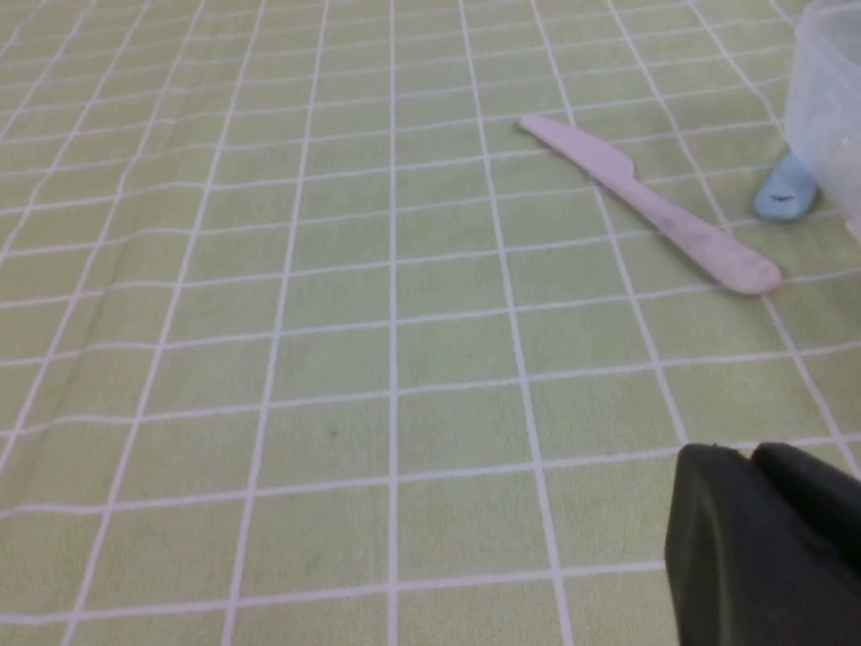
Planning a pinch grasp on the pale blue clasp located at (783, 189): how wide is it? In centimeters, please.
2.4
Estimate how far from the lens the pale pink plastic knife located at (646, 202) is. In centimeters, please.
37.1
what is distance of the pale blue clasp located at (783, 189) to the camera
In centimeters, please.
35.5
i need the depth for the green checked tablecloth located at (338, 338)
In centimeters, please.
33.3
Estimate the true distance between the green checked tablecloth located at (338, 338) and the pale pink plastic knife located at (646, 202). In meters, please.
0.153
